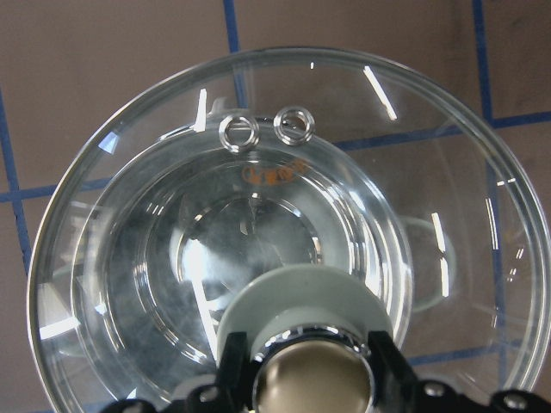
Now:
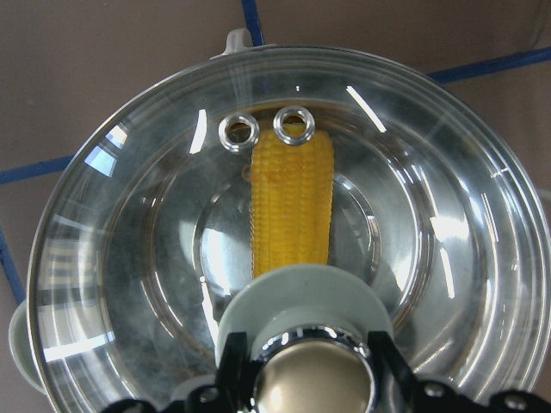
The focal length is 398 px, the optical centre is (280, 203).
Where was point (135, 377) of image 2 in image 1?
moved
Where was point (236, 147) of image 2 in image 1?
moved
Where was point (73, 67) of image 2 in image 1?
[105, 110]
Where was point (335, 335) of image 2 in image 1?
moved
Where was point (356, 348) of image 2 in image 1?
moved
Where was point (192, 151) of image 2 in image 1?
hidden
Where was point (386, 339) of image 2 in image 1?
on the gripper
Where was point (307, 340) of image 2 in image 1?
moved
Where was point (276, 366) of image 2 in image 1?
moved
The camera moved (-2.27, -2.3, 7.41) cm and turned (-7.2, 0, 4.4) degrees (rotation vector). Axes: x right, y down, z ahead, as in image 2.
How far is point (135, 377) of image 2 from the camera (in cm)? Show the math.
In image 1: it moved, so can't triangulate
Depth by eye: about 21.7 cm
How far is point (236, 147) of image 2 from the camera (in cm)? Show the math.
In image 1: it moved, so can't triangulate
Depth by eye: about 21.5 cm
